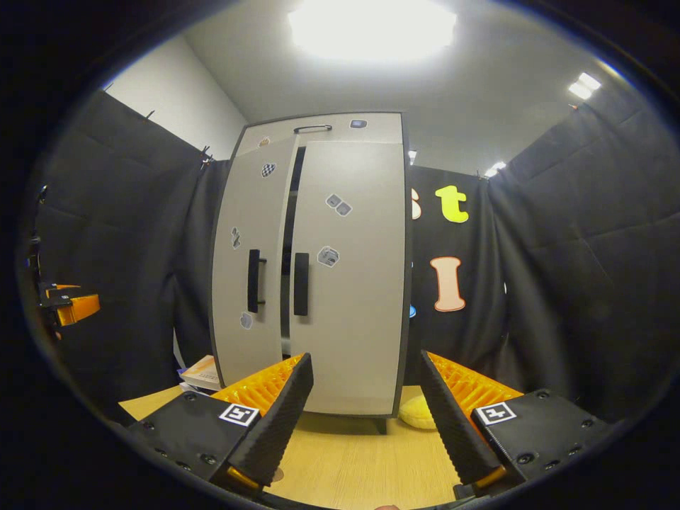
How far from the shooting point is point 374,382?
47.5cm

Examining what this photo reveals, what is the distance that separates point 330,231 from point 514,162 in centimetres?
116.8

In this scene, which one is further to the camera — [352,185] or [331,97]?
[331,97]

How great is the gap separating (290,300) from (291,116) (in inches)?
27.51

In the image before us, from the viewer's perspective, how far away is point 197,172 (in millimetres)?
1290

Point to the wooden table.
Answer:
(350,467)

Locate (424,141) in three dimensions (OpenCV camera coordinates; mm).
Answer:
(899, -1441, 2078)

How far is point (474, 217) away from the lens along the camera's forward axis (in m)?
1.149

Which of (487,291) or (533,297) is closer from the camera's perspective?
(533,297)

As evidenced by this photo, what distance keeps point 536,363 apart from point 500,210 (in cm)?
96.7

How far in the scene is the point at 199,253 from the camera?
1.156 m

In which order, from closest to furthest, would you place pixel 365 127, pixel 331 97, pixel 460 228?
pixel 365 127 < pixel 460 228 < pixel 331 97

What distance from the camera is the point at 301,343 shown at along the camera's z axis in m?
0.494

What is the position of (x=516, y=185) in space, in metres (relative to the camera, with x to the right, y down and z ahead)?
(0.931, -0.435, 0.887)

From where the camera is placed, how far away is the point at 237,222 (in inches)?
22.61

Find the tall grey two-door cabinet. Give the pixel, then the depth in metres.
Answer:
(343, 283), 0.505 metres

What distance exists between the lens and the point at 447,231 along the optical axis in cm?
113.9

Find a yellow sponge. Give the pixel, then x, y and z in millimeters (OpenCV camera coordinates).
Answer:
(417,414), at (224, 564, 503)

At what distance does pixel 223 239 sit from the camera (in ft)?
1.927

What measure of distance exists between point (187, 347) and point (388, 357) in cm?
123.8
